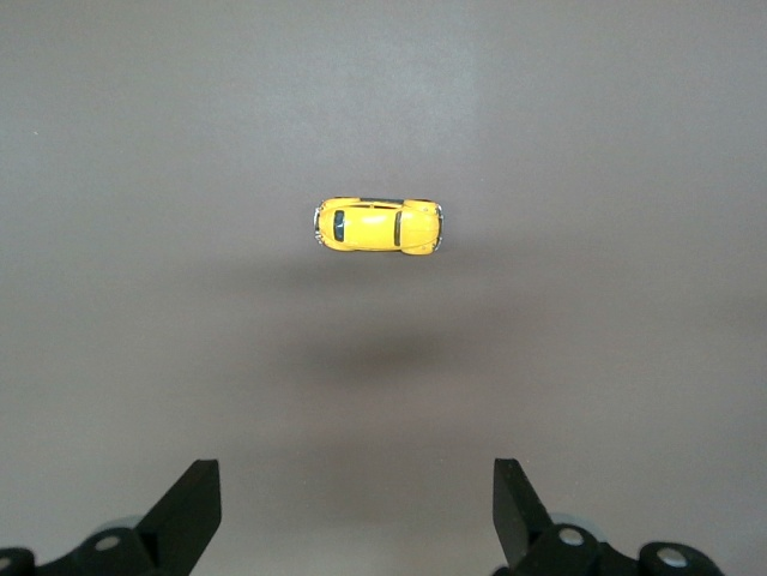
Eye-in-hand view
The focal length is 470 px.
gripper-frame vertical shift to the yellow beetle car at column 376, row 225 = 0.10 meters up
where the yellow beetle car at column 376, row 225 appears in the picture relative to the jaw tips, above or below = above
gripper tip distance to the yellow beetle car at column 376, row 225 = 0.25 meters
